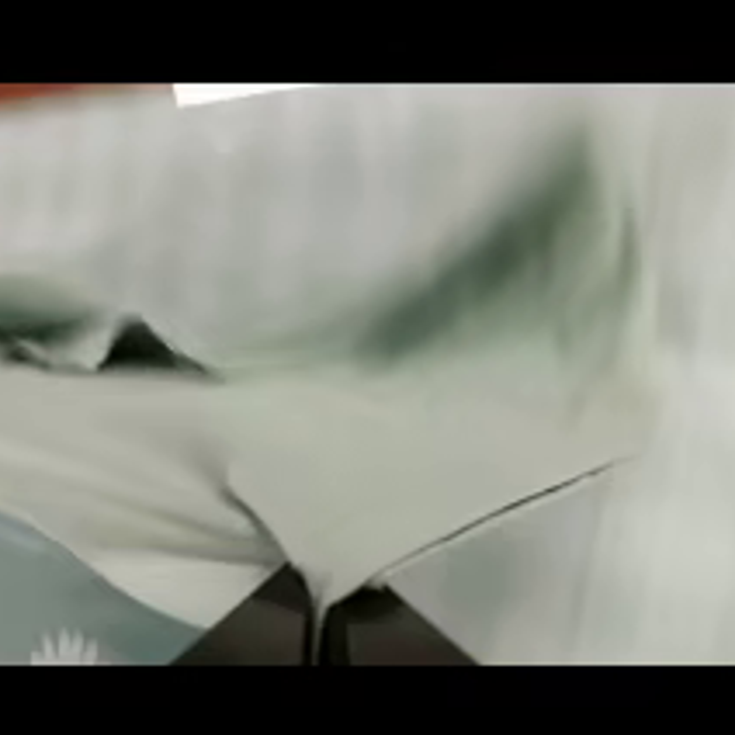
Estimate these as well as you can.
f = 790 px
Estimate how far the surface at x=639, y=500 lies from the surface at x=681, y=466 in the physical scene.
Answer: about 2.9 cm
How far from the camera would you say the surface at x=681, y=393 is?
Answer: about 44.8 cm
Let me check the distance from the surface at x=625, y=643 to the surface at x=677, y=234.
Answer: about 22.9 cm
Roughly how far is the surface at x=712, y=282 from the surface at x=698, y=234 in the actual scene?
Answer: about 2.9 cm
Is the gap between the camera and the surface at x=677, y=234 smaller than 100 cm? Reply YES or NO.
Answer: YES
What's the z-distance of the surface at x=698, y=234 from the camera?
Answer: about 45.9 cm
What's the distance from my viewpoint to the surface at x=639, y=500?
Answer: about 44.9 cm
